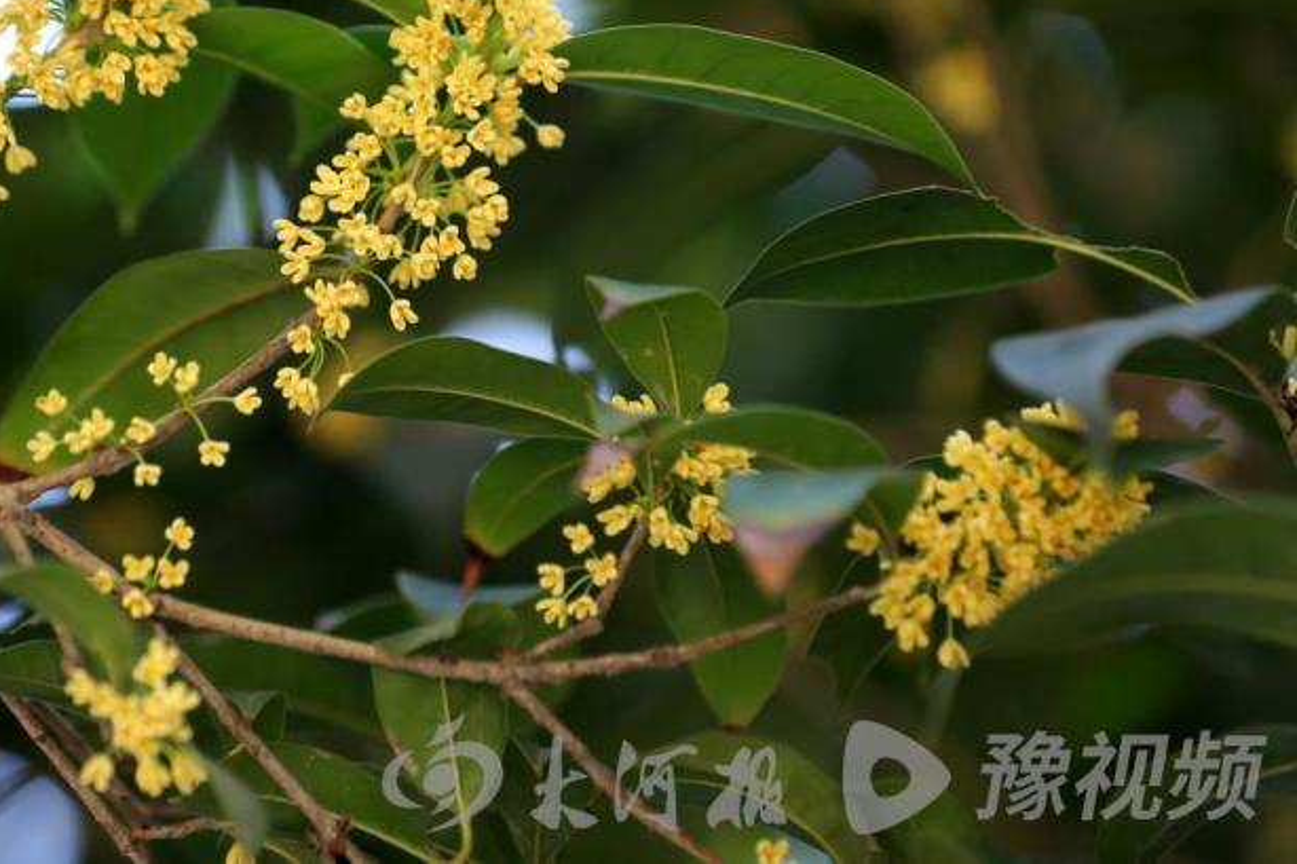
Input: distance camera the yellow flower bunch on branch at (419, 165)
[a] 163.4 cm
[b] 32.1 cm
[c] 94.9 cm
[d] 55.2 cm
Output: [d] 55.2 cm
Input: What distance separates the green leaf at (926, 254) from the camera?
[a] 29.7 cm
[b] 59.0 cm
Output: [b] 59.0 cm
